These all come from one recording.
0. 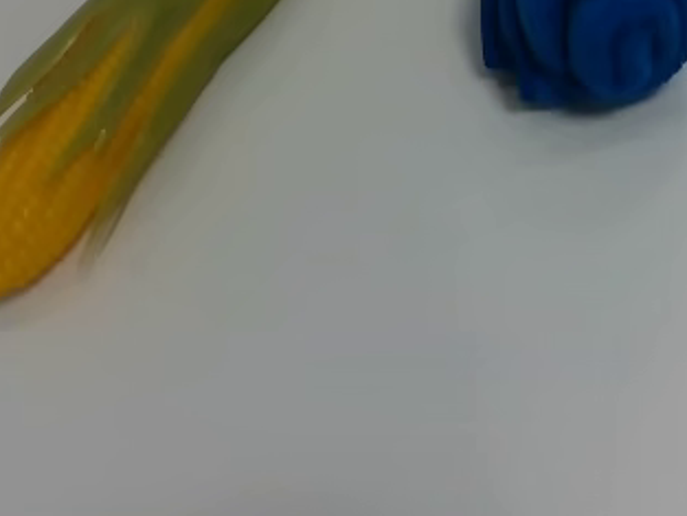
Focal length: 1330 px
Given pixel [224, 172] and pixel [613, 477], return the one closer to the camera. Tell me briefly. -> Pixel [613, 477] sits closer.
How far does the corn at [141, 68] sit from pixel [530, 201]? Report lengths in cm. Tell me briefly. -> I get 12.5 cm.
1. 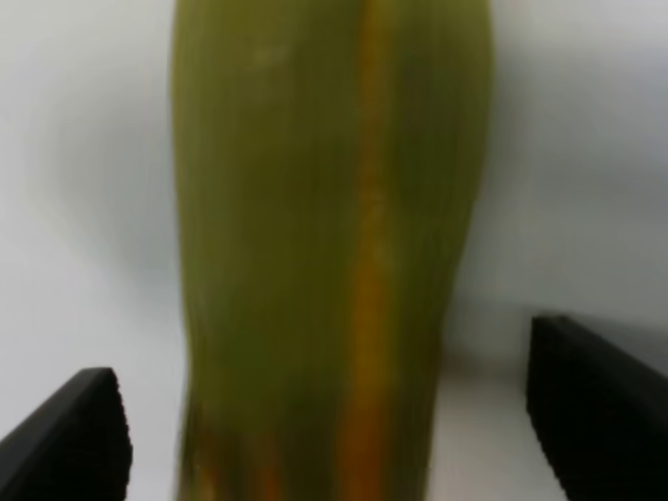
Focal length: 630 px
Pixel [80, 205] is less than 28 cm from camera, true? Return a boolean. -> True
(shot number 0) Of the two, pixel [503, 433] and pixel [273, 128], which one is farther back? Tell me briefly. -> Pixel [273, 128] is the farther one.
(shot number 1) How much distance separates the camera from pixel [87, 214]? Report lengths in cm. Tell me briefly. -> It's about 14.7 cm away.
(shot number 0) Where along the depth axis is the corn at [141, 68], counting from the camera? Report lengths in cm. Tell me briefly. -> 41.1 cm or so.
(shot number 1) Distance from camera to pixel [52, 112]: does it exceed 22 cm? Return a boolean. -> False
